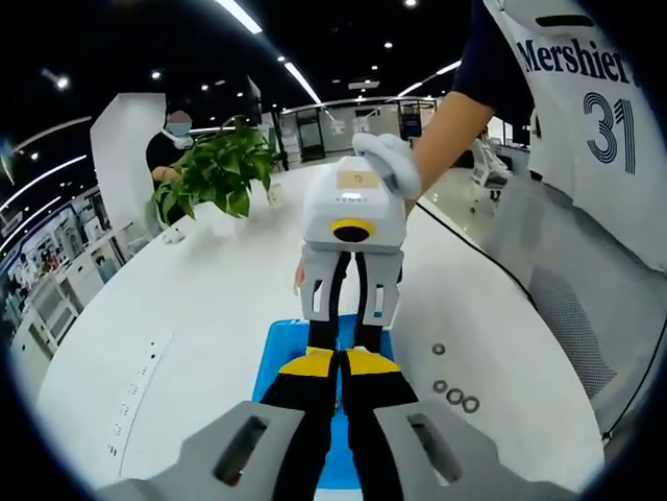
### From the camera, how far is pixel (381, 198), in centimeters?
13.2cm

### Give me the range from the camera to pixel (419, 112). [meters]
4.968m

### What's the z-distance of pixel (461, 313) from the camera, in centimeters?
25.3cm

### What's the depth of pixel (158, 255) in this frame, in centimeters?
60.5cm

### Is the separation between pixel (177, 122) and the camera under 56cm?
Nope

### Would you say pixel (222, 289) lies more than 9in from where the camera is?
Yep

